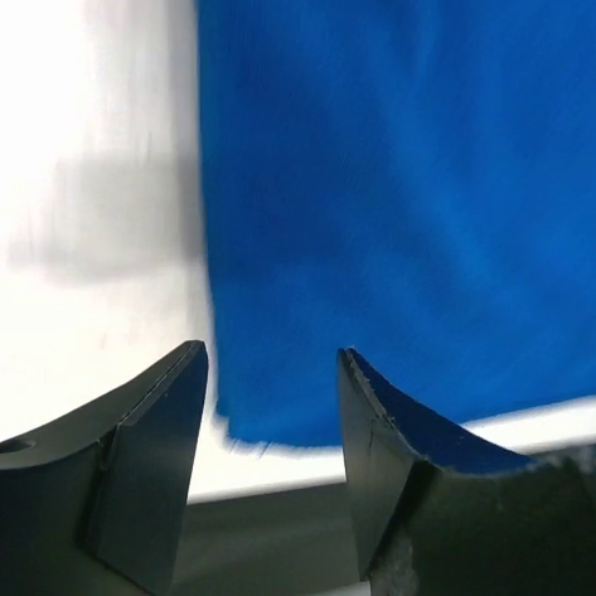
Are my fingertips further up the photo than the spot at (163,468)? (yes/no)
Yes.
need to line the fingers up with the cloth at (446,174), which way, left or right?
right
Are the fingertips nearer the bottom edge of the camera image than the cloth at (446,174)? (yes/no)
Yes.
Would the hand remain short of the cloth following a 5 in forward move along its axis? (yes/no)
No.
